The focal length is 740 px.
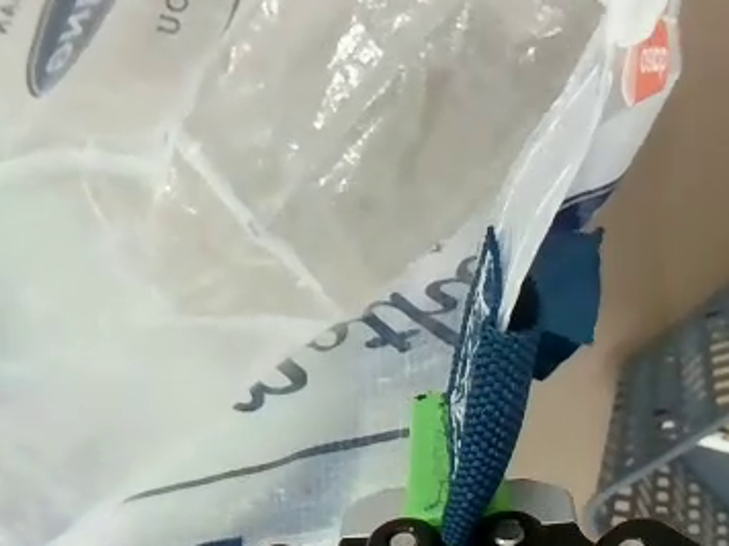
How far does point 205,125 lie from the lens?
324 mm

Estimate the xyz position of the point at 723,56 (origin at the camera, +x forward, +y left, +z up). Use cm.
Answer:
(34.5, -18.6, 11.2)

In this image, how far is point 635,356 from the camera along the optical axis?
0.428 metres

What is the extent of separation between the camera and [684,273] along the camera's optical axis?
0.399 meters

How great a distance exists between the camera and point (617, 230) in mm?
401

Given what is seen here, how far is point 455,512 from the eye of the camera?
109mm

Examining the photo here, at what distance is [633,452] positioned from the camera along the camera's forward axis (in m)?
0.352

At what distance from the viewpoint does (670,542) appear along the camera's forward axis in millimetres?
95

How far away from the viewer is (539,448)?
47.7 centimetres

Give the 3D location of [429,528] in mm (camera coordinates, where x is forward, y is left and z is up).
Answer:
(106, -9, -38)

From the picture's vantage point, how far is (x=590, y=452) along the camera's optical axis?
0.467m
